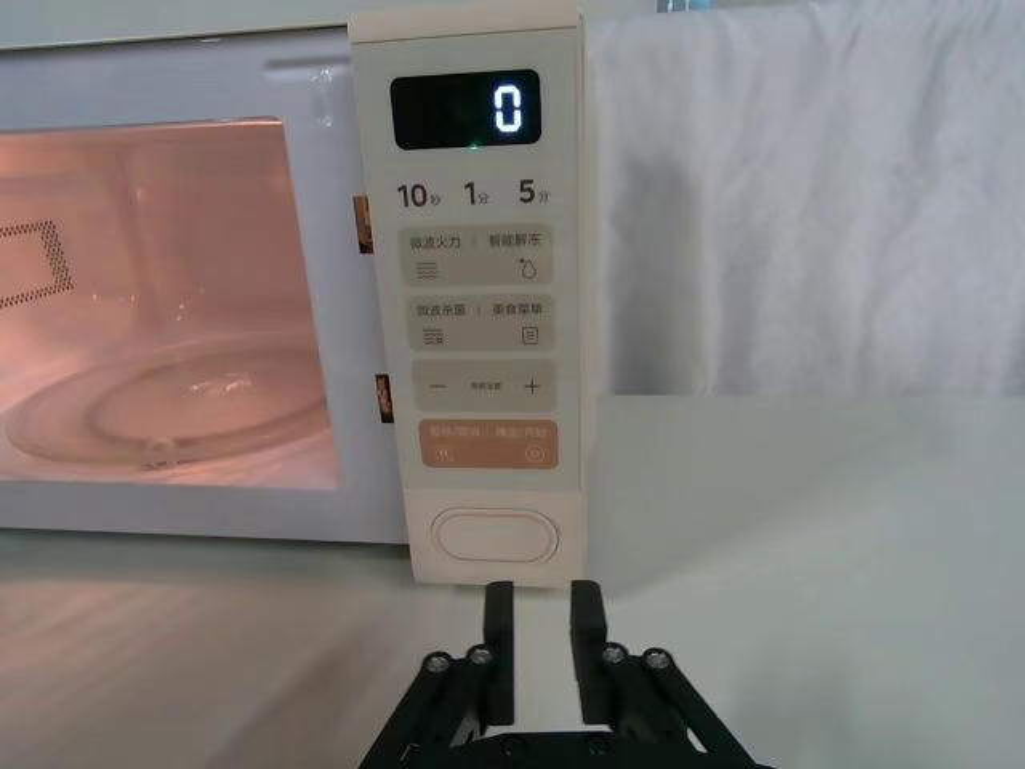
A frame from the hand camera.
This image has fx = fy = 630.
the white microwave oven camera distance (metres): 0.252
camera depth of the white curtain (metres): 0.547
